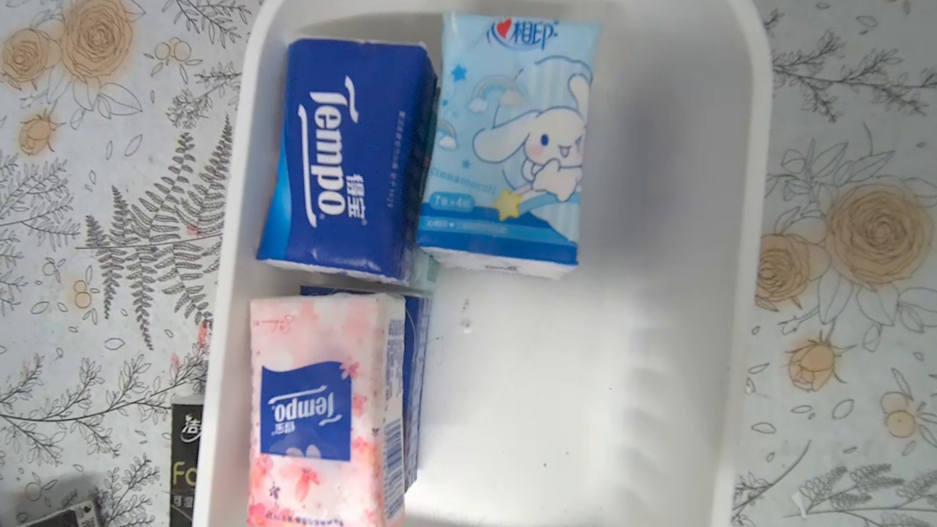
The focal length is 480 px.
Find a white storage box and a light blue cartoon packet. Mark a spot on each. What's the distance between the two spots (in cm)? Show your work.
White storage box: pixel (750, 176), depth: about 13.6 cm
Light blue cartoon packet: pixel (514, 137), depth: about 14.7 cm
Offset in the image plane: about 6.7 cm
Depth offset = 14.7 - 13.6 = 1.1 cm
Total distance = sqrt(offset in the image plane^2 + depth offset^2) = sqrt(6.7^2 + 1.1^2) = 6.8 cm
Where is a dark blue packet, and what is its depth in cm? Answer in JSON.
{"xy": [348, 159], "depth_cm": 15.4}
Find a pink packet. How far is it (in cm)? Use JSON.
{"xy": [322, 417], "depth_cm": 15.2}
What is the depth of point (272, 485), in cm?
15.6
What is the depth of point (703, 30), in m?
0.146
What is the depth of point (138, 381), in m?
0.232
